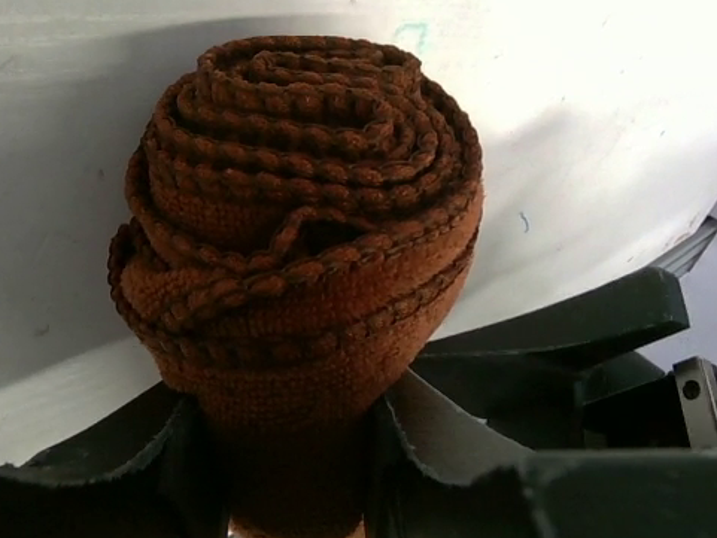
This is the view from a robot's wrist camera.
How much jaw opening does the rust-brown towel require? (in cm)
The width across the rust-brown towel works out to 5.4 centimeters.
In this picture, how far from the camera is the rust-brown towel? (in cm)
Measured from the camera, the rust-brown towel is 8.1 centimeters away.
